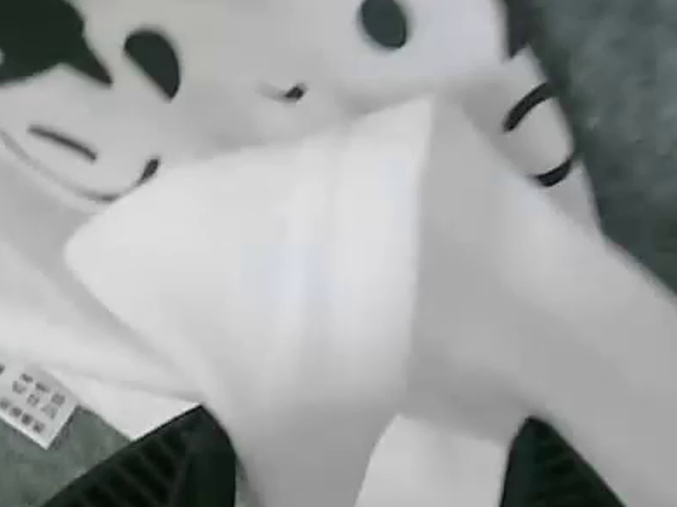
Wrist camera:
The camera's distance to the point at (625, 139) comes out to 15 cm.
The estimated depth of the point at (255, 115) from the camera is 15 cm.
The z-distance from the camera to the point at (120, 14) is 14 cm.
The camera is separated from the point at (125, 464) by 11 cm.
